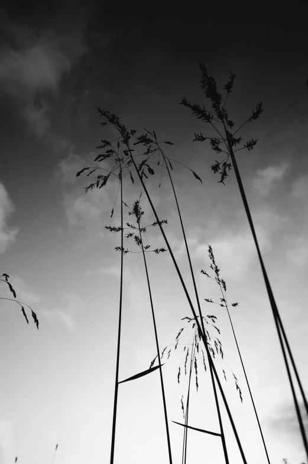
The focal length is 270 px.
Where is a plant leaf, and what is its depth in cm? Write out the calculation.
Position in the image: (197, 429)
Endpoints: (172, 421), (220, 435)
Span in the image = √((220 - 172)² + (435 - 421)²) = 50 px
True span ≈ 7.3 cm
Depth = focal length × true span / span in the image = 270 × 7.3 / 50 = 39.4 cm
